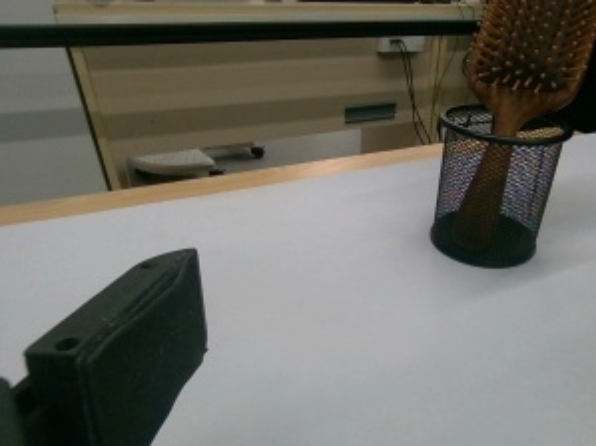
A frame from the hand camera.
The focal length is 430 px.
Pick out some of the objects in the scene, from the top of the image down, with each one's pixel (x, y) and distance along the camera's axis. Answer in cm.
- white power outlet: [411, 42], 152.4 cm
- black mesh pen holder: [493, 194], 29.2 cm

